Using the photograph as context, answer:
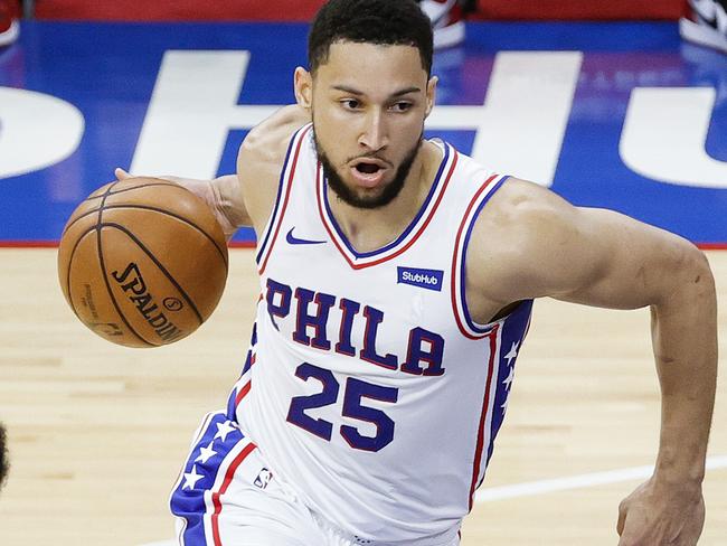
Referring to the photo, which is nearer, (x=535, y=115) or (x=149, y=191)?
(x=149, y=191)

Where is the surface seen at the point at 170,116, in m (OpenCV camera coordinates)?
(-1.09, -0.88, 17.64)

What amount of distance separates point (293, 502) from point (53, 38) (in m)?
12.0

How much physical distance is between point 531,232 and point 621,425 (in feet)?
15.2

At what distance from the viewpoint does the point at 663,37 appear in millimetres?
19375

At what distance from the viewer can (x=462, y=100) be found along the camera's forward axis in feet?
58.5

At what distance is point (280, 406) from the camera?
8086 mm

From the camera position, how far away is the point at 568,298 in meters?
7.47

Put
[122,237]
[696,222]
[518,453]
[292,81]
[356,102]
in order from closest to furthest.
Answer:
[356,102]
[122,237]
[518,453]
[696,222]
[292,81]

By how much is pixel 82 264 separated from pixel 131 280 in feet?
0.63

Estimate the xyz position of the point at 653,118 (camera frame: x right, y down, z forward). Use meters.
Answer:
(1.60, -0.85, 17.27)

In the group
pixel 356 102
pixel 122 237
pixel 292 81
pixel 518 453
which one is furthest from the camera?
pixel 292 81

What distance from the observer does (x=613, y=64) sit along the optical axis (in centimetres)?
1859

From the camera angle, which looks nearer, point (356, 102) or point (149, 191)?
point (356, 102)

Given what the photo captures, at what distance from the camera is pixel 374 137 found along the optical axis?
705cm

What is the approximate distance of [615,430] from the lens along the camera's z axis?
1173 centimetres

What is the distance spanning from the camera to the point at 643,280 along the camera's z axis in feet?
24.1

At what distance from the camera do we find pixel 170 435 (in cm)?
1174

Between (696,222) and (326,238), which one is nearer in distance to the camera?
(326,238)

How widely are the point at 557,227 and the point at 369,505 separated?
1138mm

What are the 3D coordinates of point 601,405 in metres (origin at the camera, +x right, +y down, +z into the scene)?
(0.92, 0.51, 12.08)

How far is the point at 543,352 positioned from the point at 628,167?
12.0 feet

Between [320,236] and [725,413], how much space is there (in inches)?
179
